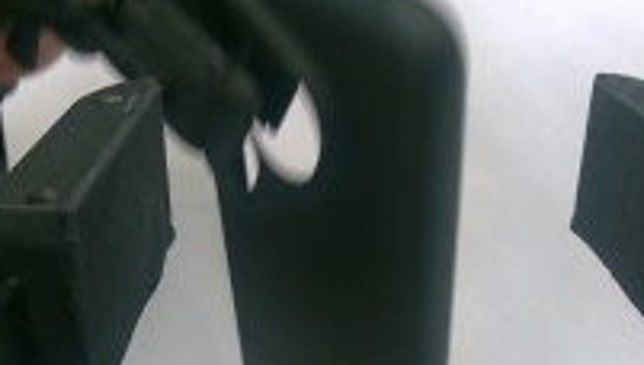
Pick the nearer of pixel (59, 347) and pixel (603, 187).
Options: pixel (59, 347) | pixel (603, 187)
pixel (59, 347)
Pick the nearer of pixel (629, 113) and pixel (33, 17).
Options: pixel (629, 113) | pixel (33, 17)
pixel (629, 113)
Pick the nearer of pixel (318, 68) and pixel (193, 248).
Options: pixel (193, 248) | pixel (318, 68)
pixel (318, 68)
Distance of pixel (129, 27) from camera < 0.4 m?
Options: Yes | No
Yes
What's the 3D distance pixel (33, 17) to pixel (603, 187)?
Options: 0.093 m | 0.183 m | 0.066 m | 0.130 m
0.130 m
